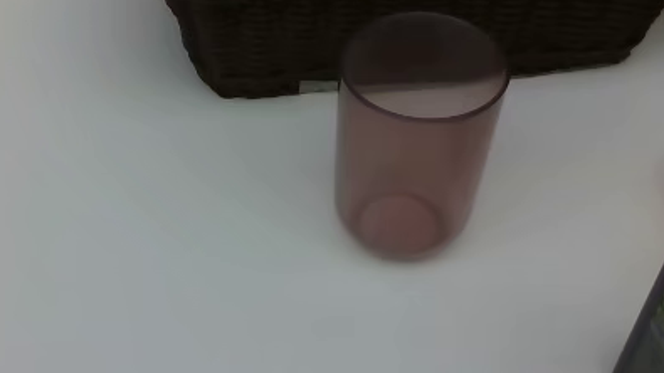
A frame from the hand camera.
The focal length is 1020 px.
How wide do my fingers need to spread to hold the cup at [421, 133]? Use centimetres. It measures about 6.4 centimetres.
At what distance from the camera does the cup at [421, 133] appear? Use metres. It's about 0.406 metres away.
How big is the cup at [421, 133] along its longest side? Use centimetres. Looks like 11.3 centimetres.
